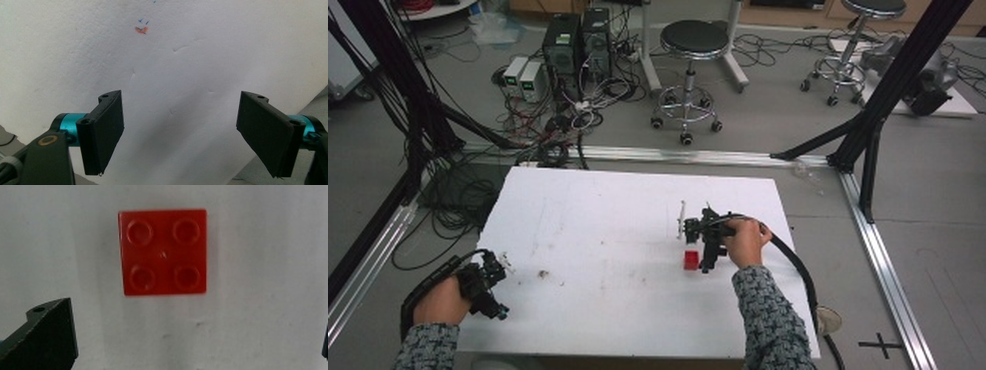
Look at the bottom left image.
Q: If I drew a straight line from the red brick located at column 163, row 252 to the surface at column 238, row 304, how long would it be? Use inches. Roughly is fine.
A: 2 in
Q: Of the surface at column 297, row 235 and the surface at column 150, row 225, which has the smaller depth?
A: The surface at column 150, row 225
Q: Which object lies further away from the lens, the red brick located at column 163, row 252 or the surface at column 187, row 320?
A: The surface at column 187, row 320
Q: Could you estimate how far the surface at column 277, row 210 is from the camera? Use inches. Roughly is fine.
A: 5 in
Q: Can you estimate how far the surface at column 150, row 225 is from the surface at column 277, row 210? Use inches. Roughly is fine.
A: 3 in
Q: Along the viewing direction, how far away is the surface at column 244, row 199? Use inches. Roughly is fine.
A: 5 in
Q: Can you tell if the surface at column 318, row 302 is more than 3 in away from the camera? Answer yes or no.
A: Yes
